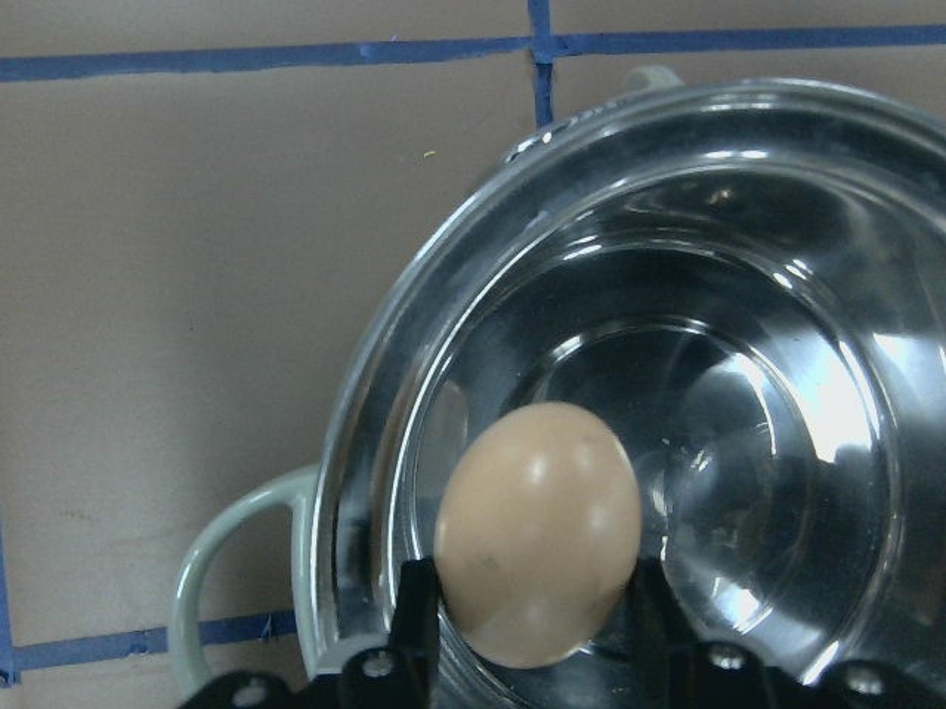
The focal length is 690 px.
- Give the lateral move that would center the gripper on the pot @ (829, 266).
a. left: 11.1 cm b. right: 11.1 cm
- b
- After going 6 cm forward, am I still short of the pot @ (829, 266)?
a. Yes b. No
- a
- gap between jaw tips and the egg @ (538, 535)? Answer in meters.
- 0.028 m
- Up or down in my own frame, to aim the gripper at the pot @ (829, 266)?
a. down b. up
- b
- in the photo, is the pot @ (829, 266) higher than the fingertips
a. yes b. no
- a
